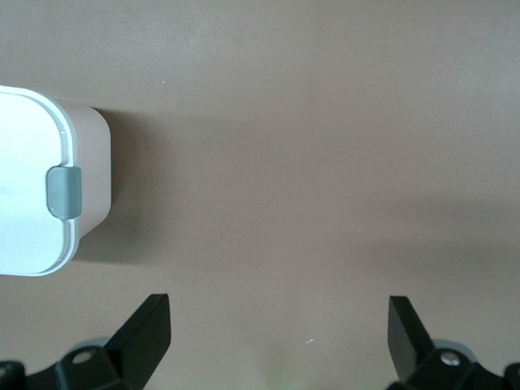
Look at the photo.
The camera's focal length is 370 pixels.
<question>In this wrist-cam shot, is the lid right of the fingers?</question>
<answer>No.</answer>
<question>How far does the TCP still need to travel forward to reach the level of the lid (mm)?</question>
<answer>270 millimeters.</answer>
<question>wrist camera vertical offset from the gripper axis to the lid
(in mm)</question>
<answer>Up: 25 millimeters.</answer>
